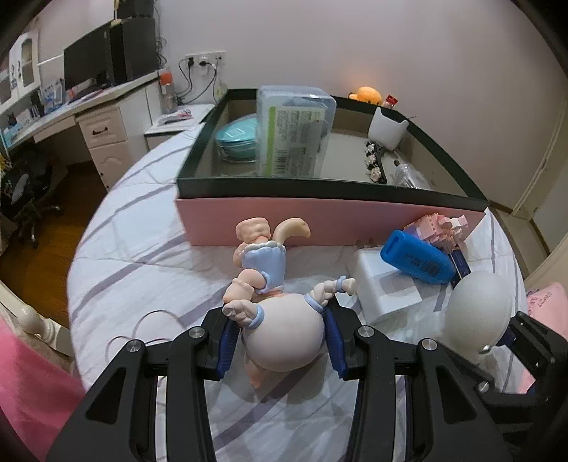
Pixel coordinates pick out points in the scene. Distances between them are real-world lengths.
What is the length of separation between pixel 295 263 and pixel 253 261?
0.058 m

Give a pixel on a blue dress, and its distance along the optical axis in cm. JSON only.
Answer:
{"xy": [264, 261], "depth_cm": 10.1}

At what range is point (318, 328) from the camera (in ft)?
0.290

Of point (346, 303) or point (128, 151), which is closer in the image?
point (346, 303)

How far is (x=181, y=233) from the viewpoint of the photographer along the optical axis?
161mm

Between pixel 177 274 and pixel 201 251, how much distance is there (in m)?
0.025

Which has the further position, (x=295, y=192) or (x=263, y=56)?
(x=263, y=56)

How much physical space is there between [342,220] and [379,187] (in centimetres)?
3.4

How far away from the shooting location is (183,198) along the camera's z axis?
12.5 centimetres

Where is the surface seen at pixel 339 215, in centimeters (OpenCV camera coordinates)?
(4.0, -1.2, 14.2)

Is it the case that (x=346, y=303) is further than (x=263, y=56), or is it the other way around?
(x=263, y=56)

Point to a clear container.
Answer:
[295, 132]

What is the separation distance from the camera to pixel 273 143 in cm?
16.3

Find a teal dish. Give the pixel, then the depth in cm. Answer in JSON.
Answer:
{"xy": [238, 137], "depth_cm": 20.2}

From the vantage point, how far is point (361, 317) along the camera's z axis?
13.0cm

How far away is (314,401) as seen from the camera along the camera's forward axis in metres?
0.094

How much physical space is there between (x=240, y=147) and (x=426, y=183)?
210 millimetres

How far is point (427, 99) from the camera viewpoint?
40.10 inches

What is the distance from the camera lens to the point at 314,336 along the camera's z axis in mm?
86

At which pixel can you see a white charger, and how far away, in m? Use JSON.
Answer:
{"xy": [383, 284], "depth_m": 0.126}

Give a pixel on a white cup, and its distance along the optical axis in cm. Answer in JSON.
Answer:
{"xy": [387, 128], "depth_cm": 26.3}

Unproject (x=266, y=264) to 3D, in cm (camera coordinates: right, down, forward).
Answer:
(-0.6, 1.4, 10.1)
